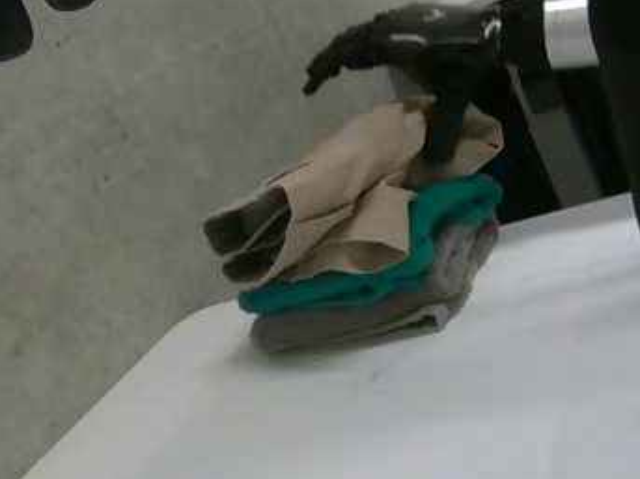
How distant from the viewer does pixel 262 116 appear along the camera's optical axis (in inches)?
49.08

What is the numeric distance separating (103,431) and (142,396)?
0.06 metres

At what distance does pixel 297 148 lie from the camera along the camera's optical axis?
1.31 meters

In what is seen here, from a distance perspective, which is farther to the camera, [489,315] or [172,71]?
[172,71]

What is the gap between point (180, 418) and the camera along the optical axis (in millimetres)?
674

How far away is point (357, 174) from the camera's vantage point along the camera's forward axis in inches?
21.48

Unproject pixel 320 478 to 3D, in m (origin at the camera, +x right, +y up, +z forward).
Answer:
(-0.001, -0.156, 0.487)

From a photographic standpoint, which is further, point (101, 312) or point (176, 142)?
point (176, 142)

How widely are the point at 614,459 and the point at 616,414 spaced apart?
3.6 centimetres

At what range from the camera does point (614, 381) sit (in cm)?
44.6

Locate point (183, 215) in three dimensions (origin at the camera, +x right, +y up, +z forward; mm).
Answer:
(-192, 35, 1022)

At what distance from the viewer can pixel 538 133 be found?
5.534 ft

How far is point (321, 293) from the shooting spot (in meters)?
0.63

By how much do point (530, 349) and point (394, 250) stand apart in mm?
120

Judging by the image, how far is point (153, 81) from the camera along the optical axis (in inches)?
40.90

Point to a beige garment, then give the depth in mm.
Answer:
[351,204], 553 mm

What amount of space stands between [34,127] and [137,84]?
200 mm

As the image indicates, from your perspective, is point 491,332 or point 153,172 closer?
point 491,332
